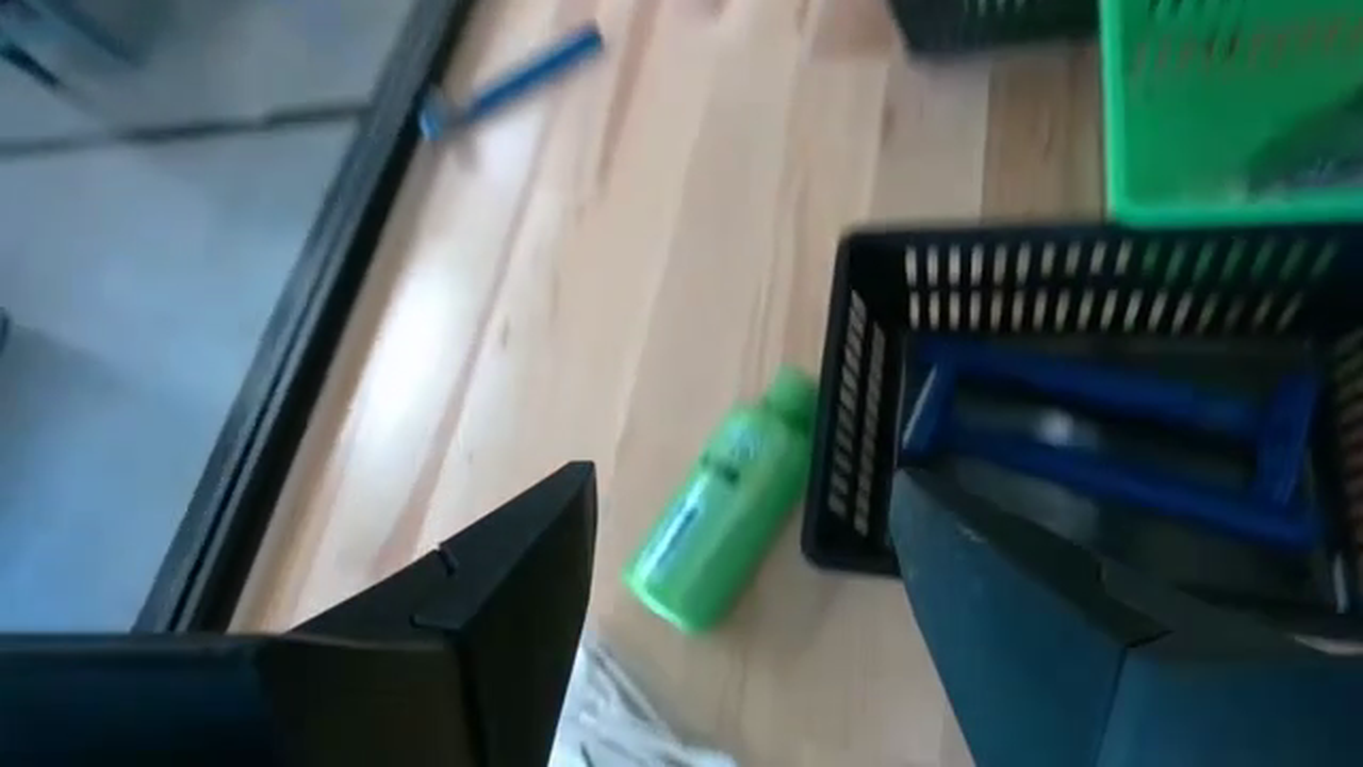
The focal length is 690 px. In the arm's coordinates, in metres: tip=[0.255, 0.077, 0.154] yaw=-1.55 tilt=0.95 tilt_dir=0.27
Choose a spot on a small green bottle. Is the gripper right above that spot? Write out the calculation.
Small green bottle: at (718, 527)
Where the gripper would land: (866, 667)
Error right in the image ≈ -0.040 m
Error up in the image ≈ 0.043 m
Image right, in the arm's axes = (cos(yaw), sin(yaw)) = (cos(-1.55), sin(-1.55)) = (0.021, -1.000)
Image up, in the arm's axes = (-sin(yaw), cos(yaw)) = (1.000, 0.021)
Move = error right * image right + error up * image up = -0.040 * (0.021, -1.000) + 0.043 * (1.000, 0.021) = (0.042, 0.041) m
New position = tip + move = (0.255, 0.077) + (0.042, 0.041) = (0.297, 0.118) m
Length of the move = sqrt(0.042^2 + 0.041^2) = 0.059 m
Lined up (within 0.02 m)? 0.059 >= 0.02, so no
